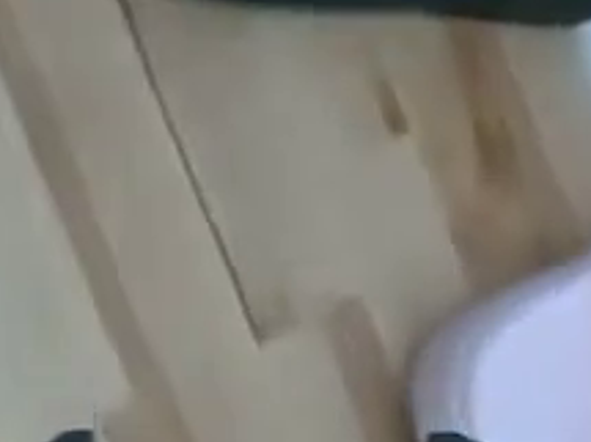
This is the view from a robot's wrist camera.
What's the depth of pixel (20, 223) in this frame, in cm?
about 24.9 cm
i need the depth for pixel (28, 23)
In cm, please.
about 26.2 cm
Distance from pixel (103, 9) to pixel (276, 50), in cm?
about 5.9 cm
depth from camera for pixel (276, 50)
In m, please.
about 0.303 m
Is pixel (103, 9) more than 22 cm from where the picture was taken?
yes
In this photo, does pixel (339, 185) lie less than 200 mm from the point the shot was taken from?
no
